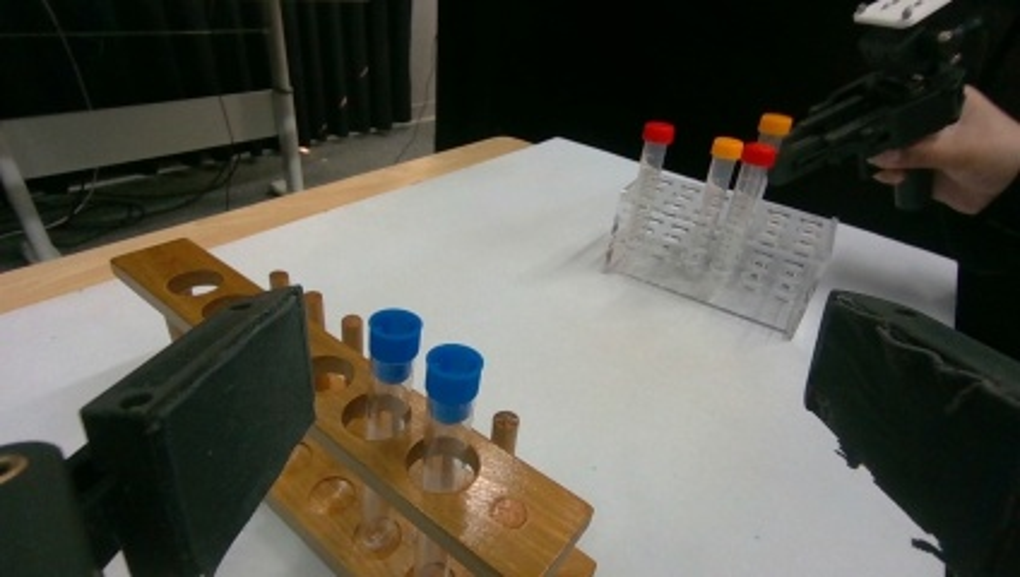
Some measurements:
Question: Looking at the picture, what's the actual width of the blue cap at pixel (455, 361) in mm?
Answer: Something like 14 millimetres.

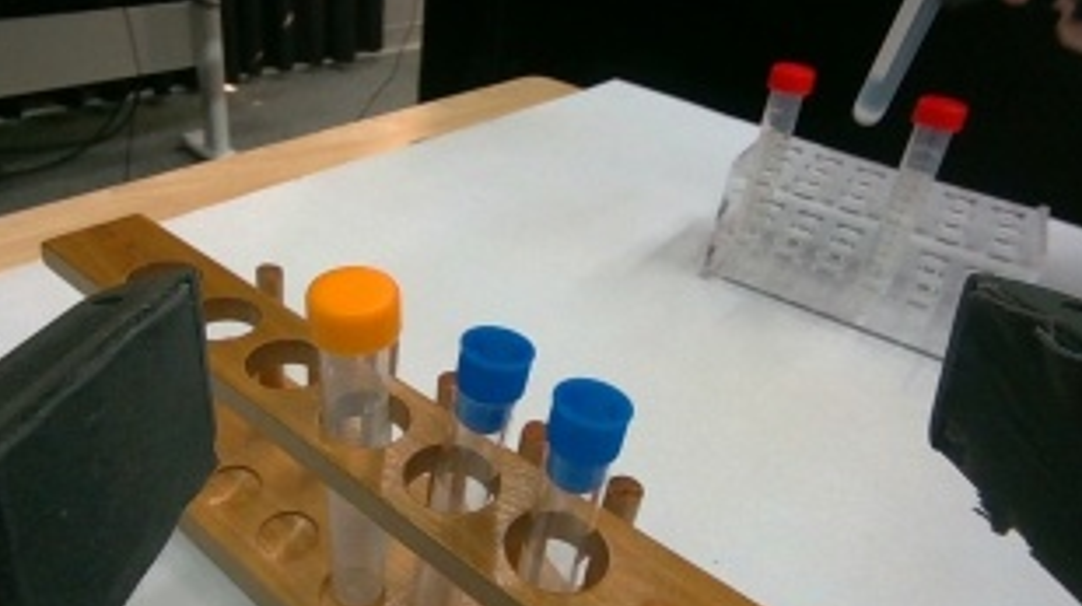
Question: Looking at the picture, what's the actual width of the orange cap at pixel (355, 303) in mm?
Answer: Something like 20 millimetres.

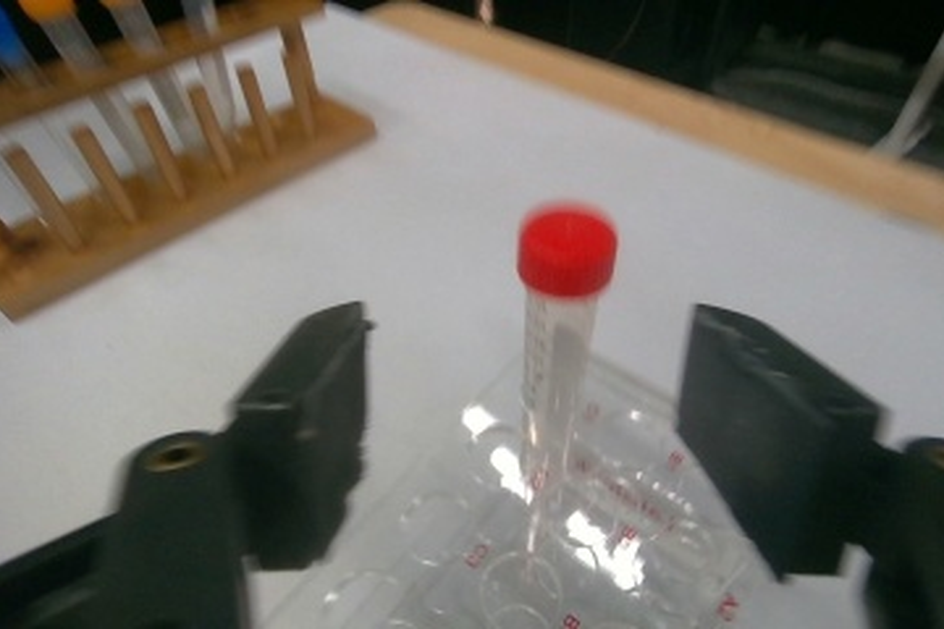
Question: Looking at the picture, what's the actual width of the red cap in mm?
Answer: Something like 19 millimetres.

